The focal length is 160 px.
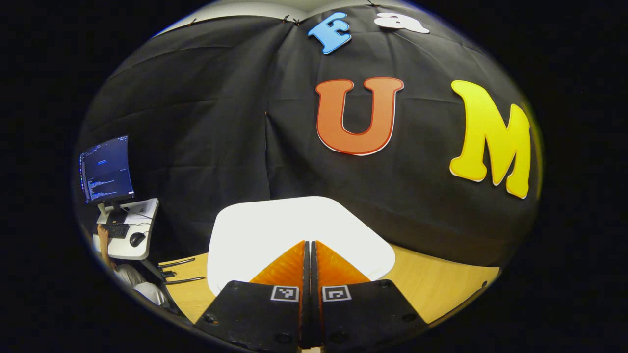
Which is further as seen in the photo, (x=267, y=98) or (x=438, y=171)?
(x=267, y=98)

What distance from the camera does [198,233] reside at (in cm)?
66.1

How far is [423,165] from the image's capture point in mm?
332

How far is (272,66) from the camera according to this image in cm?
58.0

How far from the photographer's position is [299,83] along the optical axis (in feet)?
1.791

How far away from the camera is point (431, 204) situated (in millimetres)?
334

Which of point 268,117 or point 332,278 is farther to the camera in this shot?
point 268,117

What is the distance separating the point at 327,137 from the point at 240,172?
458mm

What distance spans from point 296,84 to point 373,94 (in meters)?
0.357

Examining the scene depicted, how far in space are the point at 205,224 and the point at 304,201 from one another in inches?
29.23

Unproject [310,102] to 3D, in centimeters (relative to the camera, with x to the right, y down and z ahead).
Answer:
(-1.1, -35.0, 54.0)

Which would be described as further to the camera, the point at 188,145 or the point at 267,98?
the point at 267,98

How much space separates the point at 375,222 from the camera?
0.484 meters

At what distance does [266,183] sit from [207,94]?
595 millimetres

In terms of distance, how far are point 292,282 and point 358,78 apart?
0.575 m

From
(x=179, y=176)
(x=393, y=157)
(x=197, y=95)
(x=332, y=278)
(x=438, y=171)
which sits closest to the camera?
(x=332, y=278)

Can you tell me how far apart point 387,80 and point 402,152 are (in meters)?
0.254

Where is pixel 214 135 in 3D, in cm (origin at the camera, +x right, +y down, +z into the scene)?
(-44.9, -23.7, 57.8)

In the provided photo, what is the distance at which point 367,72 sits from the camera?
1.193ft

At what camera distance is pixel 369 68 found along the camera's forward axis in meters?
0.355

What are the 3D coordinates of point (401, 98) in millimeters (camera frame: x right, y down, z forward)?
(243, -259, 325)

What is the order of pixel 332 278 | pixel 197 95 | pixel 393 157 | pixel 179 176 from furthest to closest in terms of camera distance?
pixel 179 176 > pixel 197 95 > pixel 393 157 > pixel 332 278

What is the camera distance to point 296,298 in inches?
2.19
